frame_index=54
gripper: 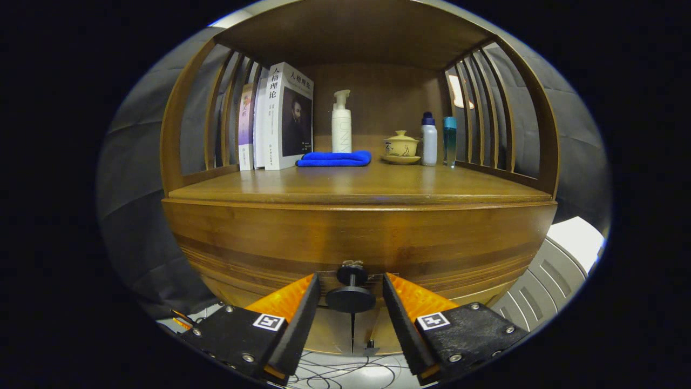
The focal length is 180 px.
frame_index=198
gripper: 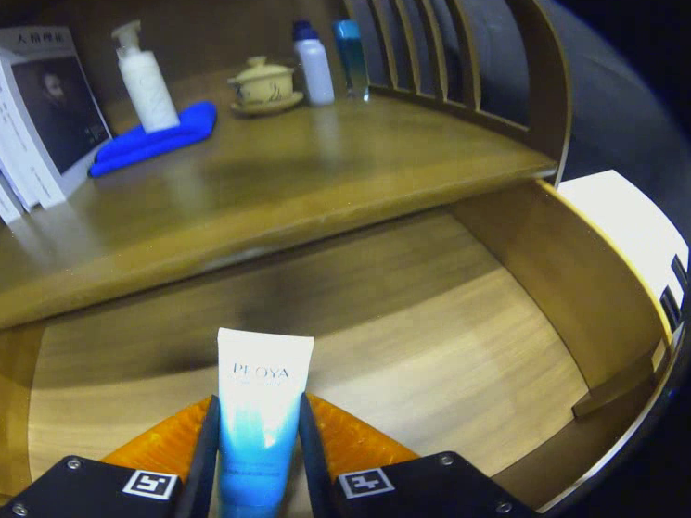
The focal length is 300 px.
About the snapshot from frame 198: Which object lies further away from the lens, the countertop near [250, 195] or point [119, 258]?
countertop near [250, 195]
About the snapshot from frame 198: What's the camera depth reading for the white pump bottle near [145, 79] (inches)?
8.5
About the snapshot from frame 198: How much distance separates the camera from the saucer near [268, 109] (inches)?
11.1
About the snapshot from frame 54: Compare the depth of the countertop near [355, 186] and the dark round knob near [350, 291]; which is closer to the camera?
dark round knob
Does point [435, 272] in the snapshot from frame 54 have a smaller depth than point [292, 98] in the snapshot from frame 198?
Yes
